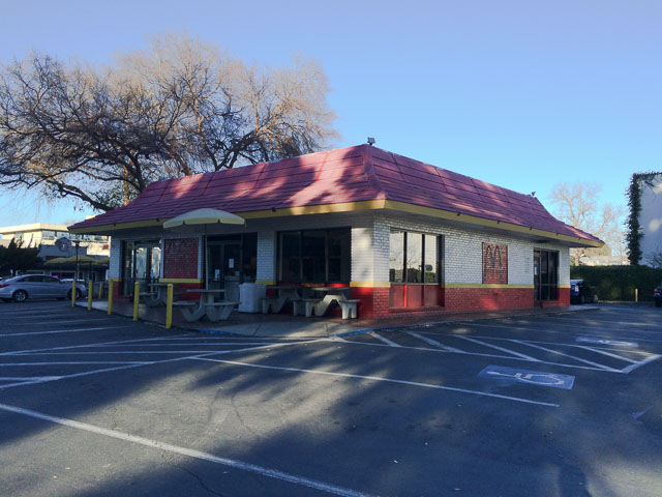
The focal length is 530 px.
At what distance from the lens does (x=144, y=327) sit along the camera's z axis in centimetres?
1377

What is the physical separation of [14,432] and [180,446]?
172 cm

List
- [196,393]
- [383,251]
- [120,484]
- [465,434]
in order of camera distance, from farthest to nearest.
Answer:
1. [383,251]
2. [196,393]
3. [465,434]
4. [120,484]

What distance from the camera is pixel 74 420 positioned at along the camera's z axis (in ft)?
18.1

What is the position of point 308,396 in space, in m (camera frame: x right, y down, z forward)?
(-0.28, 1.87, 6.66)

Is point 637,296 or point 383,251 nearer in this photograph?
point 383,251

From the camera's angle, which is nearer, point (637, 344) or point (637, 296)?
point (637, 344)

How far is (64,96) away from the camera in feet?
82.6

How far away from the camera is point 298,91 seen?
32938mm

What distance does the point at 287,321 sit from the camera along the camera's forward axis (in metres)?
14.4

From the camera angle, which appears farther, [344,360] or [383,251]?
[383,251]

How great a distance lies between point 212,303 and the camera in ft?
45.7

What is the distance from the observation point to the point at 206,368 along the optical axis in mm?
8297

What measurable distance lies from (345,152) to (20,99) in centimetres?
1771

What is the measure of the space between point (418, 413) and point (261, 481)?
2434mm

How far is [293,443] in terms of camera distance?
4961 millimetres

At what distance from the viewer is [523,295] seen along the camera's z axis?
2291 centimetres

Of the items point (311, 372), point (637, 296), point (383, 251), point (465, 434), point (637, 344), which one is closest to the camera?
point (465, 434)

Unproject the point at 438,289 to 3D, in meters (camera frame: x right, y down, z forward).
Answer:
(3.69, 1.41, 18.12)

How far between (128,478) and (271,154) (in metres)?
30.2

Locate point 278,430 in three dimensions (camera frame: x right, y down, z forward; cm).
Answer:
(-53, 185, 535)

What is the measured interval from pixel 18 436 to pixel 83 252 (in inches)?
2434

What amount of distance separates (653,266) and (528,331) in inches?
1379
